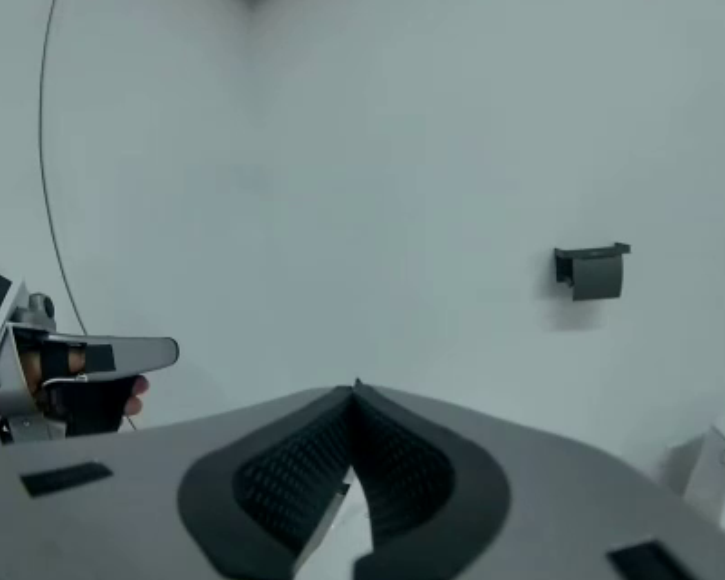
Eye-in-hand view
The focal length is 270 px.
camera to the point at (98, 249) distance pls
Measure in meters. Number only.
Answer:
0.549
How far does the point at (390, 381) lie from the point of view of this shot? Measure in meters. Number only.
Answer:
0.971
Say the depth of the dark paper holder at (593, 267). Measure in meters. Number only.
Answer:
0.563
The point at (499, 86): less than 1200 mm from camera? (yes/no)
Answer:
Yes
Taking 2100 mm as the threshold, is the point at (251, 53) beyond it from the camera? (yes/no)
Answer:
No
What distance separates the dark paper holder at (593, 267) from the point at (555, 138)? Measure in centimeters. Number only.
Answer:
36.6
